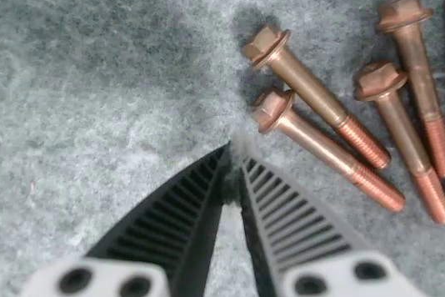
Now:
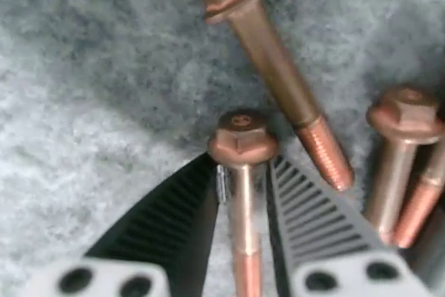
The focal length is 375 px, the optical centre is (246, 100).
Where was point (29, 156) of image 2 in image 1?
[151, 145]
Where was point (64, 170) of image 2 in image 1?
[177, 152]
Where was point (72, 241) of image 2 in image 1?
hidden
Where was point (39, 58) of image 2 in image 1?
[159, 65]
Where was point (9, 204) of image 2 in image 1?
[134, 193]
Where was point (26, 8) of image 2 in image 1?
[150, 32]
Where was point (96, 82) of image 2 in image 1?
[198, 74]
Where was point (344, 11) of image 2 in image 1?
out of view
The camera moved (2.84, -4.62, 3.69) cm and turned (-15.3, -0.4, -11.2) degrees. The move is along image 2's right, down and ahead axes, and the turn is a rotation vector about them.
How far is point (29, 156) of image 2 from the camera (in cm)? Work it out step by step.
Match in image 1: (151, 145)
Lens distortion: small
With the camera's turn undone = (151, 145) rotated by (15.3, 0.4, 11.2) degrees = (156, 26)
Disparity in y = 26 − 156 = -130 px
Pixels from centre = 26 − 100 = -74 px
Depth = (focal length × move down − pixels from centre × move ahead) ÷ disparity = (375 × (-4.62) − (-74) × 3.69) ÷ (-130) = (-1732.5 − (-273.06)) ÷ (-130) = -1459.44 ÷ (-130) = 11.2 cm
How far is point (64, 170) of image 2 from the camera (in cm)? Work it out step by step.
Match in image 1: (177, 152)
Lens distortion: small
With the camera's turn undone = (177, 152) rotated by (15.3, 0.4, 11.2) degrees = (180, 38)
Disparity in y = 38 − 170 = -132 px
Pixels from centre = 38 − 100 = -62 px
Depth = (focal length × move down − pixels from centre × move ahead) ÷ disparity = (375 × (-4.62) − (-62) × 3.69) ÷ (-132) = (-1732.5 − (-228.78)) ÷ (-132) = -1503.72 ÷ (-132) = 11.4 cm
